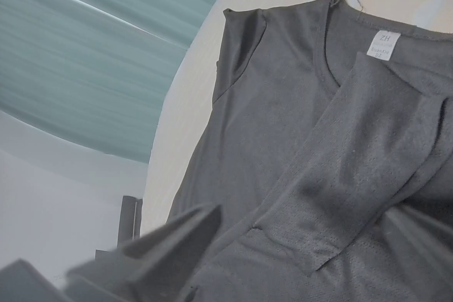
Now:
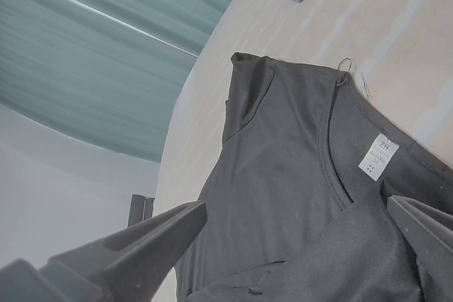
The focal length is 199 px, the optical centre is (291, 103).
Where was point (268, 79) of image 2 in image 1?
[261, 30]
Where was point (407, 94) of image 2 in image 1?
out of view
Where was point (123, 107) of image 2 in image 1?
[113, 105]
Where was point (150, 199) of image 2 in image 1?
[140, 200]
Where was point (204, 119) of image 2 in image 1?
[194, 96]
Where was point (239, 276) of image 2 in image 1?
[228, 238]
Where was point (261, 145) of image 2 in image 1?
[253, 90]
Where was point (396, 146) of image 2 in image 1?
[397, 34]
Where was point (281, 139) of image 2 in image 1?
[274, 75]
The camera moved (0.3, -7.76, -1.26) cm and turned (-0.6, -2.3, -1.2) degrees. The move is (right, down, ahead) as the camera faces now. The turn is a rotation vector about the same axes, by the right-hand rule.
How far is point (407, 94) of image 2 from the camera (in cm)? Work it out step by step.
Same point in image 1: out of view, so can't triangulate
Depth ≈ 14.3 cm
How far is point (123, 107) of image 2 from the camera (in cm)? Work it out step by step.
Same point in image 1: (113, 105)
Lens distortion: too large to triangulate
Depth ≈ 161.9 cm
